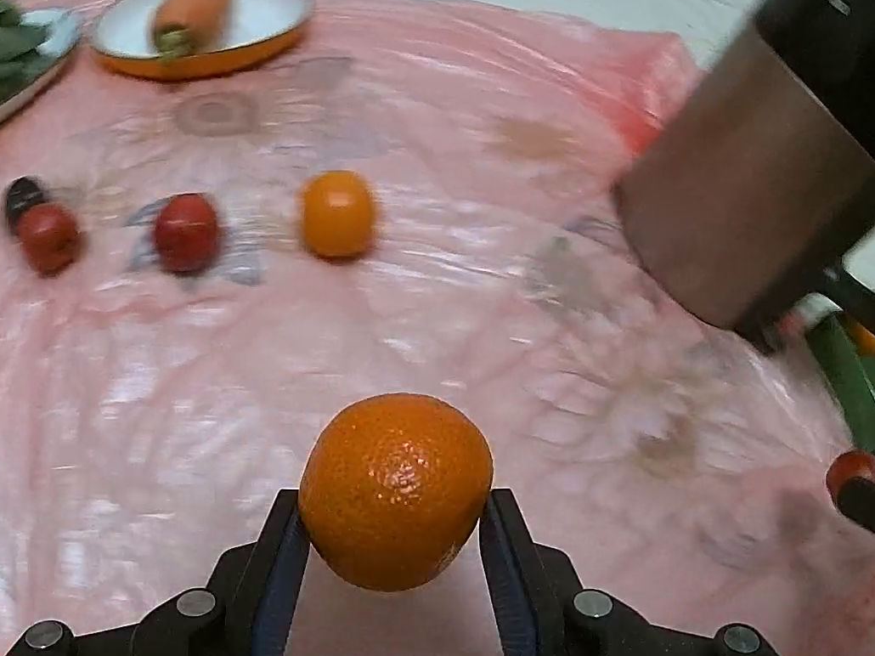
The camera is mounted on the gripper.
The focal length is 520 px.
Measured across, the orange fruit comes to 0.036 metres.
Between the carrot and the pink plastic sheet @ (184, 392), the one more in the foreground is the pink plastic sheet.
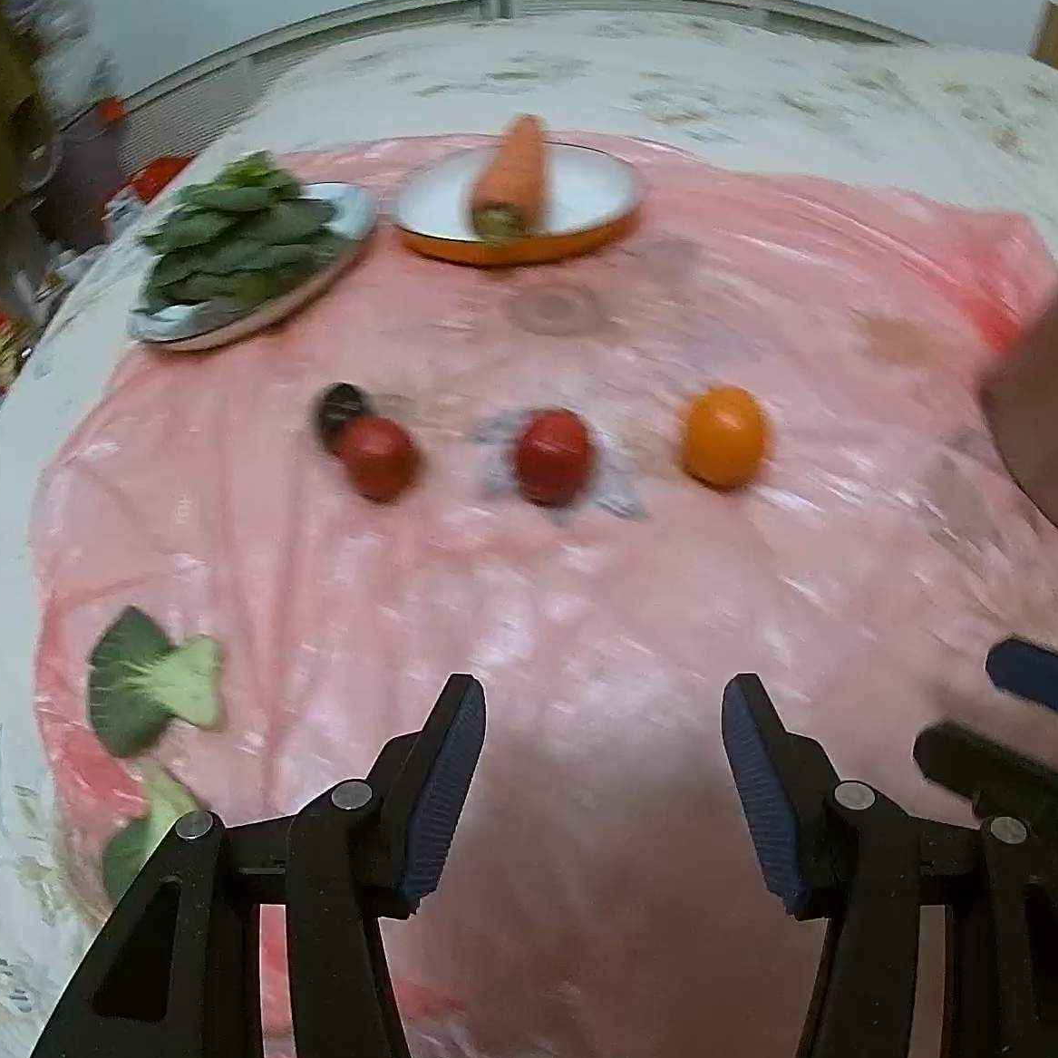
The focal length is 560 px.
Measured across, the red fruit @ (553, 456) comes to 0.034 metres.
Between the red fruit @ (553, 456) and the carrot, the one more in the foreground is the red fruit.
